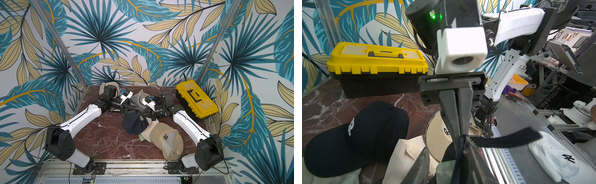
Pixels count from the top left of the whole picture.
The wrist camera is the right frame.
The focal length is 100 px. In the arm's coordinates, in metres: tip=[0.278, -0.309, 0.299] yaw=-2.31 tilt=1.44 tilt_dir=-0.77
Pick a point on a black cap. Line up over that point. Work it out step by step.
Black cap: pixel (354, 135)
Going straight down, the gripper lands at: (438, 174)
Gap right in the picture ≈ -0.214 m
Gap up in the picture ≈ 0.116 m
Picture right, in the arm's axes = (cos(yaw), sin(yaw)) = (cos(-2.31), sin(-2.31)) = (-0.674, -0.739)
Picture up, in the arm's axes = (-sin(yaw), cos(yaw)) = (0.739, -0.674)
Move = gap right × picture right + gap up × picture up = -0.214 × (-0.674, -0.739) + 0.116 × (0.739, -0.674) = (0.230, 0.080) m
Target = tip + move = (0.278, -0.309) + (0.230, 0.080) = (0.508, -0.229) m
Distance to move = √(0.230² + 0.080²) = 0.244 m
Lined up before the move (within 0.02 m)? 0.244 ≥ 0.02, so no
